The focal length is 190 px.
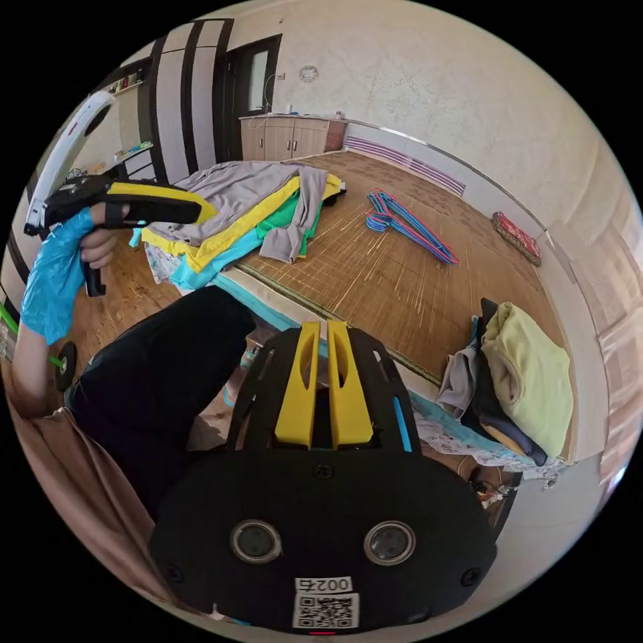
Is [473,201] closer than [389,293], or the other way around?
[389,293]

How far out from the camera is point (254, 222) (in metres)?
0.459

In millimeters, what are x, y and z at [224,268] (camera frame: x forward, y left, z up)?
(389, 230, 129)

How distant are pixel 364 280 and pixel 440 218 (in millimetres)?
859

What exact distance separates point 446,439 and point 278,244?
726 mm

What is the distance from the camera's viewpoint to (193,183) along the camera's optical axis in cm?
56.8

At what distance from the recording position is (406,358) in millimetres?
359

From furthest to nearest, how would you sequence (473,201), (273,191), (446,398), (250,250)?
(473,201), (273,191), (250,250), (446,398)

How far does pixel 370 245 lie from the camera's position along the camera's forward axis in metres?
0.544

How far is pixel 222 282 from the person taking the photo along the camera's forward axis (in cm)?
38.6

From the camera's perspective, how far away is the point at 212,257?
375 millimetres

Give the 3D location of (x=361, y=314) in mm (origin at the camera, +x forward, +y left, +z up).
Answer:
(395, -81, 22)

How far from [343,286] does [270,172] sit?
699 mm

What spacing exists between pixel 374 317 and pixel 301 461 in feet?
1.232

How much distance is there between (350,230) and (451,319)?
417mm

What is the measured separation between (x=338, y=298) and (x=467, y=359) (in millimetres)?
325

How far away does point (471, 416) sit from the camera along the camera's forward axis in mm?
289

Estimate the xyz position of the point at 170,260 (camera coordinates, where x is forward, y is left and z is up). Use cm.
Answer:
(51.3, 54.4, 22.6)

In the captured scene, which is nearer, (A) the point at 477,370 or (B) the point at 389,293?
(A) the point at 477,370

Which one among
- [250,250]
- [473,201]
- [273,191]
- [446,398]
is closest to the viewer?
[446,398]

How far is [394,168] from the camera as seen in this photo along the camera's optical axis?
1419 millimetres

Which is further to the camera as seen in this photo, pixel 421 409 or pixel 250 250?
pixel 250 250

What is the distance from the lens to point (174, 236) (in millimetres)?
430
